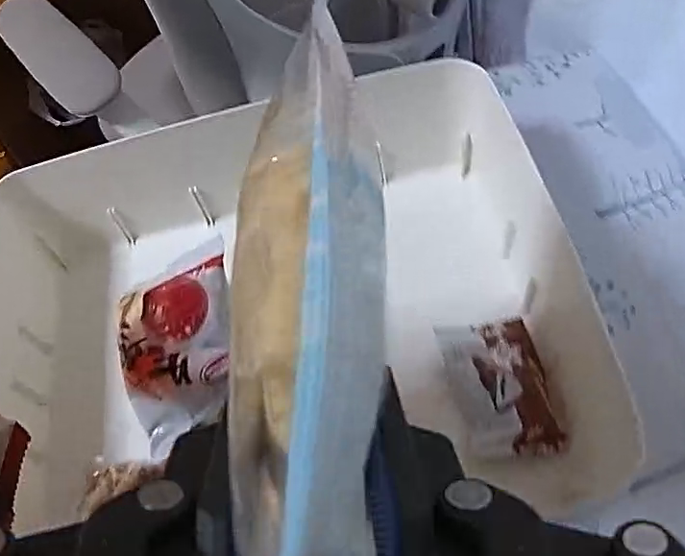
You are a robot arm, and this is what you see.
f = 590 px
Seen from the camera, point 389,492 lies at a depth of 8.6 cm.
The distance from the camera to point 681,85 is 35.2 cm.
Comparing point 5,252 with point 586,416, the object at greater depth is point 5,252.
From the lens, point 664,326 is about 30.6 cm away.
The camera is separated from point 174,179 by 36.7 cm.
